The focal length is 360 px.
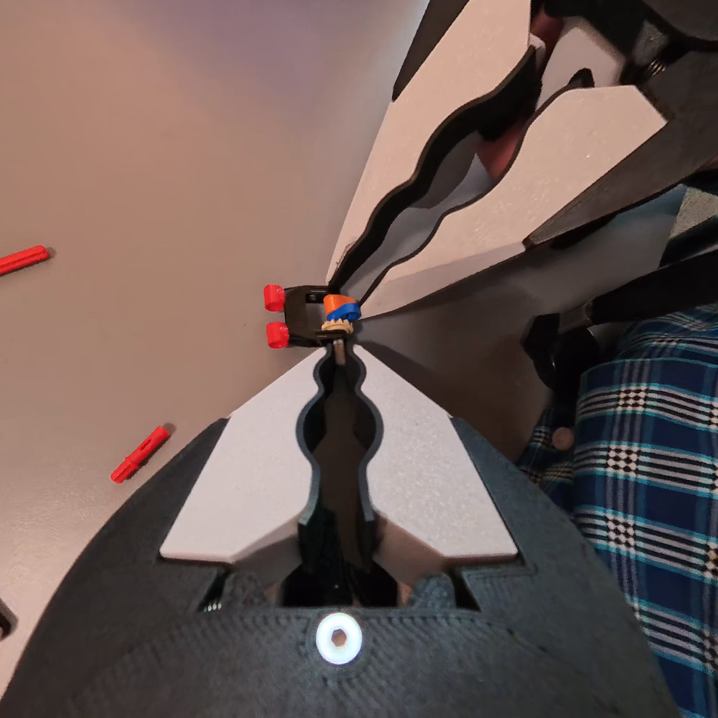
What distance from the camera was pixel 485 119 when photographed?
4.99 inches

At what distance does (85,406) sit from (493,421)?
0.166 meters

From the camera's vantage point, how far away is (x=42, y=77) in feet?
0.512

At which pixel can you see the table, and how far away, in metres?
[142,117], 0.163 metres

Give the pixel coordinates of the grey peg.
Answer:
(338,351)

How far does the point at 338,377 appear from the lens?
0.127m

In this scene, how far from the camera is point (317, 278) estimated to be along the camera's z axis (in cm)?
16.3

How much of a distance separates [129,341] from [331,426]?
0.280 ft

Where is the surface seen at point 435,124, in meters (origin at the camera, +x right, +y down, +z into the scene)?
(0.023, -0.074, 0.123)

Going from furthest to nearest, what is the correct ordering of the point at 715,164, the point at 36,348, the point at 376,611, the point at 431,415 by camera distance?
1. the point at 715,164
2. the point at 36,348
3. the point at 431,415
4. the point at 376,611

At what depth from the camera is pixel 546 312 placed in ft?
0.611

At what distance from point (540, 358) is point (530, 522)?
12.0 centimetres

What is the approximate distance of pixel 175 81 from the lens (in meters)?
0.171

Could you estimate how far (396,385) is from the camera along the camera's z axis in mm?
107

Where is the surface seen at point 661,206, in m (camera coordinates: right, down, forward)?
(0.169, -0.085, 0.222)

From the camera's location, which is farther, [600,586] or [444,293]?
[444,293]

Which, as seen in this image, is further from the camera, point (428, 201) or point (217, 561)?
point (428, 201)

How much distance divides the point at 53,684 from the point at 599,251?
0.251 meters

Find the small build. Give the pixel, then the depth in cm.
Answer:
(306, 312), 14.5 cm

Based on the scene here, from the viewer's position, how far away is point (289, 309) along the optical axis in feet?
0.476
